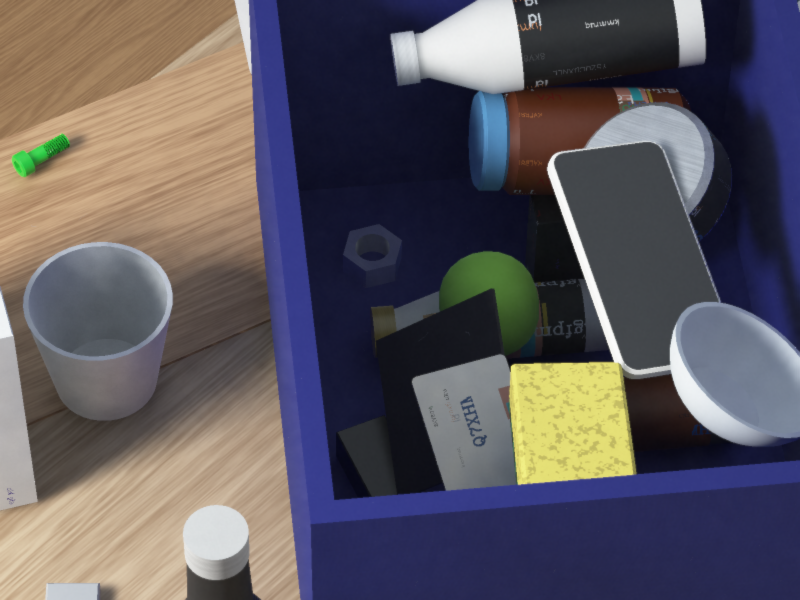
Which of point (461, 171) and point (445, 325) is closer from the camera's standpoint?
point (445, 325)

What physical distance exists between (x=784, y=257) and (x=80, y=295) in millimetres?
409

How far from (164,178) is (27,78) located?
3.772 ft

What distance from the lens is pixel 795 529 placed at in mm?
1621

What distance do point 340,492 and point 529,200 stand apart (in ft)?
0.685

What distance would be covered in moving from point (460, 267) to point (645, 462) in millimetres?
159

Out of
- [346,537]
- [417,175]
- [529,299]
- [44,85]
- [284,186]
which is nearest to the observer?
[346,537]

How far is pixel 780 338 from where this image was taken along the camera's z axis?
5.603 ft

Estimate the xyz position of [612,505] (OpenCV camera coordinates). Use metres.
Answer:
(0.105, 0.101, 1.585)

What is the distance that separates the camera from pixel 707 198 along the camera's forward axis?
176.8 centimetres

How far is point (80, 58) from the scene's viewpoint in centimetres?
312.3

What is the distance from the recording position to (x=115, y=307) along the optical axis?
1.887m

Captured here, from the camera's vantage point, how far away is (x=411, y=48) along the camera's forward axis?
5.979ft

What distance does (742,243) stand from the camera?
193.8 centimetres

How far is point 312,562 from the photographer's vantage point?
159.6 cm

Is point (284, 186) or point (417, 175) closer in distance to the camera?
point (284, 186)

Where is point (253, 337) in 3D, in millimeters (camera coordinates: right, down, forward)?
(-87, 22, 1915)

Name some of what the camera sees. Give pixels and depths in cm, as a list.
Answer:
- bottle (551,43): 181.2 cm
- bolt (38,155): 198.1 cm
